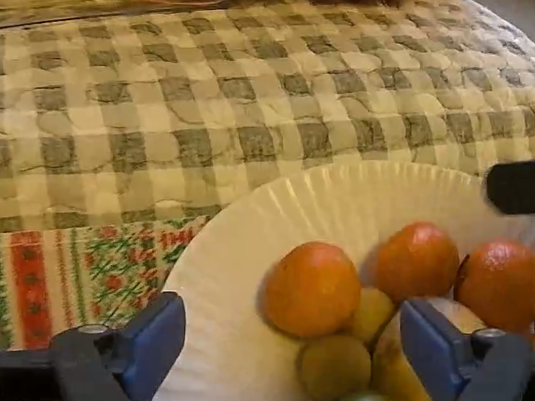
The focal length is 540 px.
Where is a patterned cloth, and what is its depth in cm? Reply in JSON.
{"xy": [157, 116], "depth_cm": 24.7}
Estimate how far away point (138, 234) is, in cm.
23.4
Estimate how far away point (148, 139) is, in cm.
23.9
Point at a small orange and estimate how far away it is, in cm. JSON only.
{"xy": [310, 295], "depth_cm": 19.9}
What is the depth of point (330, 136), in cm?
27.3
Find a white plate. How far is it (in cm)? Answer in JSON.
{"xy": [230, 394], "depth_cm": 18.0}
